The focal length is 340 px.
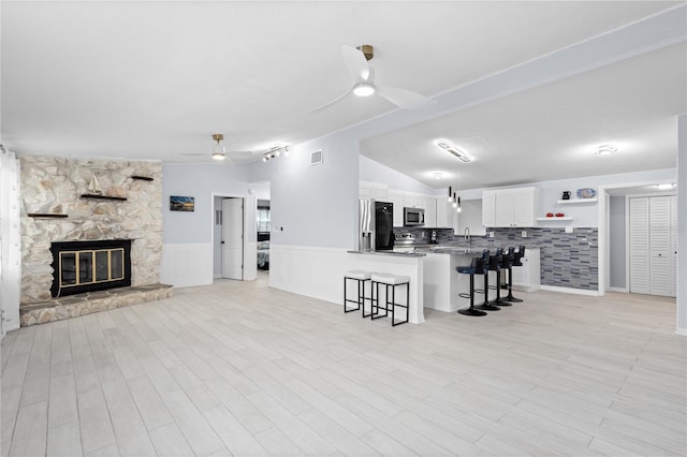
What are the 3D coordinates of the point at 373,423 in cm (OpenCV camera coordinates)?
(19, 127, 225)

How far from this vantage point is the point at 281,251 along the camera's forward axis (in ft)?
23.1

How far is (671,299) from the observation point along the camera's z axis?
6281mm

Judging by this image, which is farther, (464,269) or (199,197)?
(199,197)

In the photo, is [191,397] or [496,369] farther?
[496,369]

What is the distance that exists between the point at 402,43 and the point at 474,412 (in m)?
2.92

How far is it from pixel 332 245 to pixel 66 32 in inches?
168

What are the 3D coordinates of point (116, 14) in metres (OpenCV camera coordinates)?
(-1.49, -1.40, 2.25)

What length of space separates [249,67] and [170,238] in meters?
5.30

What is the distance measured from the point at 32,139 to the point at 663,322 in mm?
9021

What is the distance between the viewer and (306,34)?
268 centimetres

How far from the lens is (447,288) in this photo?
5.21m

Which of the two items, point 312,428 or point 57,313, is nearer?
point 312,428

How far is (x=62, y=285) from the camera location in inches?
221

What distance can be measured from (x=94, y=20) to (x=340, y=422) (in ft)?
10.3

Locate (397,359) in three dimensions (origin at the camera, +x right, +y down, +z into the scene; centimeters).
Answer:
(52, 127, 332)

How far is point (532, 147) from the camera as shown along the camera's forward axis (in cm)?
549

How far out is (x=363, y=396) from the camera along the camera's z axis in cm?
260

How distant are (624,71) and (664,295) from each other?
18.4 ft

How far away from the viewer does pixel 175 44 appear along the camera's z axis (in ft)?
8.75

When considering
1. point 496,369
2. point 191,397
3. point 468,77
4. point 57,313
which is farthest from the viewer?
point 57,313

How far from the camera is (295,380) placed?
2.87m

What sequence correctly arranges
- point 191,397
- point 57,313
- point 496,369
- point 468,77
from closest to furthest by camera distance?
point 191,397
point 496,369
point 468,77
point 57,313
